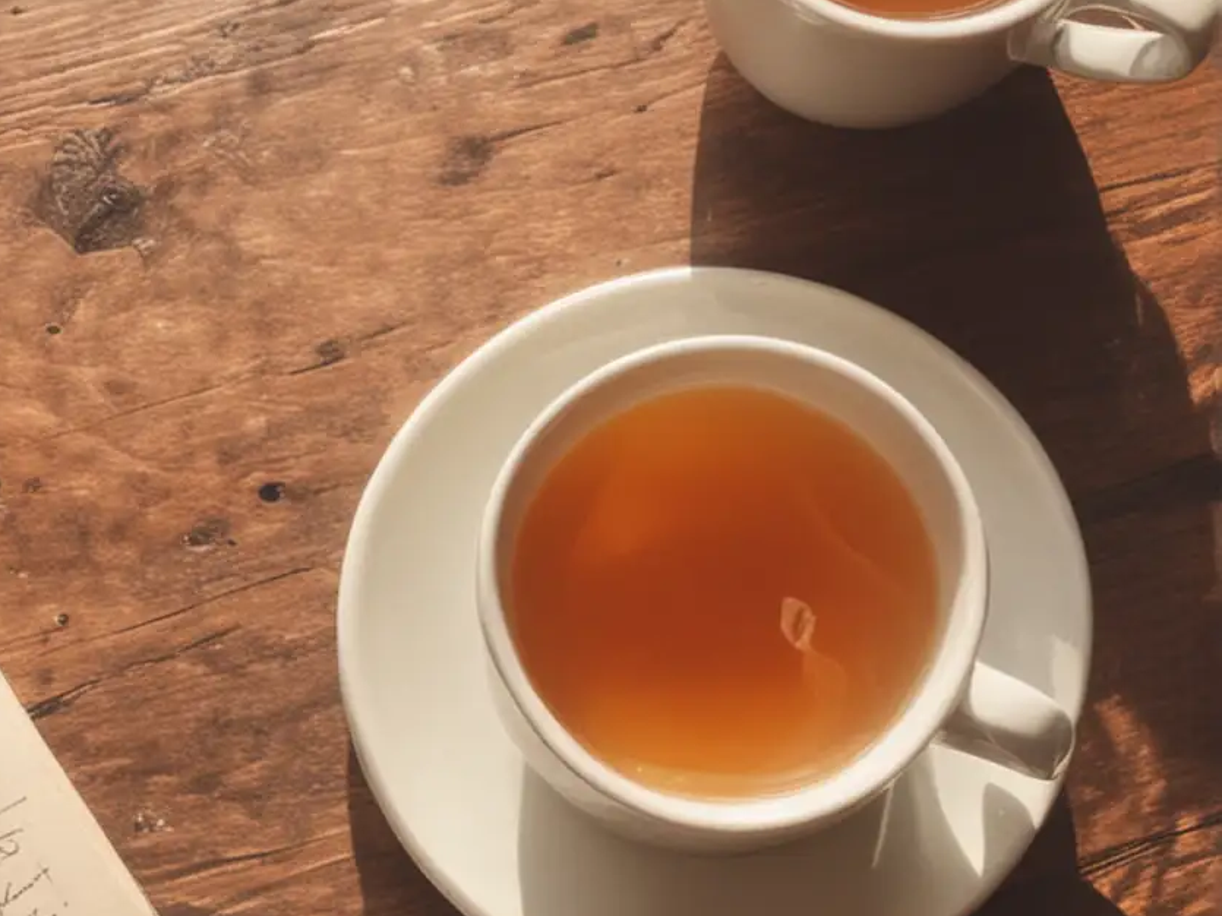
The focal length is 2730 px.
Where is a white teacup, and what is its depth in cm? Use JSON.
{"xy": [938, 684], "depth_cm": 47.2}
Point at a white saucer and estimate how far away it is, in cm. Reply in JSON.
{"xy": [596, 866], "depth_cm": 51.0}
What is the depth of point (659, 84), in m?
0.561
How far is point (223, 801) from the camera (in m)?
0.542
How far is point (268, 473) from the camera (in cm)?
55.1
